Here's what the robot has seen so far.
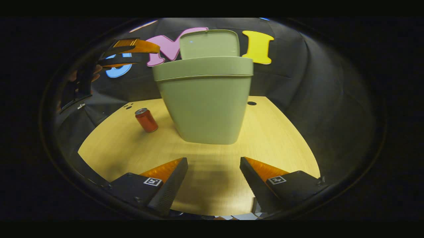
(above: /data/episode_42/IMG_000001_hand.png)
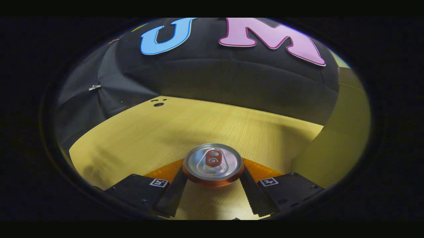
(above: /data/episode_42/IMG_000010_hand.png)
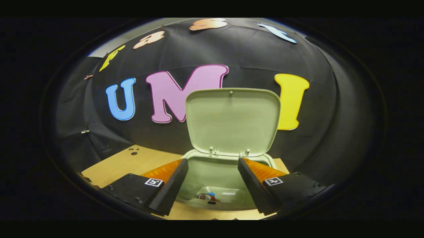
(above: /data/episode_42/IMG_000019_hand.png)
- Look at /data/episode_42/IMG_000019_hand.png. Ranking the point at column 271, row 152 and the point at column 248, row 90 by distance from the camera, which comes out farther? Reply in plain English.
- Between the point at column 271, row 152 and the point at column 248, row 90, the more distant from the lens is the point at column 271, row 152.
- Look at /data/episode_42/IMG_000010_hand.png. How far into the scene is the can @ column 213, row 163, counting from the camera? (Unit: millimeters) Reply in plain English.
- As far as I can tell, the can @ column 213, row 163 is 108 millimeters from the camera.
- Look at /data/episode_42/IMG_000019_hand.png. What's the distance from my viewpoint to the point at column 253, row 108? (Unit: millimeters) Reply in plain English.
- The photo places the point at column 253, row 108 at a depth of 180 millimeters.
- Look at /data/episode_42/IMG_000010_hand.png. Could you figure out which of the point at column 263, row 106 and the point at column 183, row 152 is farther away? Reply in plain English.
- In terms of distance to the camera, between the point at column 263, row 106 and the point at column 183, row 152 the larger belongs to the point at column 263, row 106.
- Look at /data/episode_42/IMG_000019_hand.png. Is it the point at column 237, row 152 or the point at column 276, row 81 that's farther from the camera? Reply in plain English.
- From the camera's viewpoint, the farther of the point at column 237, row 152 and the point at column 276, row 81 is the point at column 276, row 81.
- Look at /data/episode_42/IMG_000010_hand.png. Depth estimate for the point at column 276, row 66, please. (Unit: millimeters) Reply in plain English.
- The estimated depth of the point at column 276, row 66 from the camera is 215 millimeters.
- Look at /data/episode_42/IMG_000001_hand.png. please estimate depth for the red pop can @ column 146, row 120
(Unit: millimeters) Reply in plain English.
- Looking through the camera, the red pop can @ column 146, row 120 is about 307 millimeters away.
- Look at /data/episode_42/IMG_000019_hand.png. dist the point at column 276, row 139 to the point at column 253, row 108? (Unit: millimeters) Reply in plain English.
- Between the point at column 276, row 139 and the point at column 253, row 108, the distance is 323 millimeters.
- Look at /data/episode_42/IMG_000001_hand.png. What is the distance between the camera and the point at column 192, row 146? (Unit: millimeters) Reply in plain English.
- The camera is separated from the point at column 192, row 146 by 286 millimeters.
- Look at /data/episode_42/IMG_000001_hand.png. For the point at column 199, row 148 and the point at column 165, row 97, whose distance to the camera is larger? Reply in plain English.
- Comparing how far the point at column 199, row 148 and the point at column 165, row 97 are from the camera, the farther is the point at column 199, row 148.
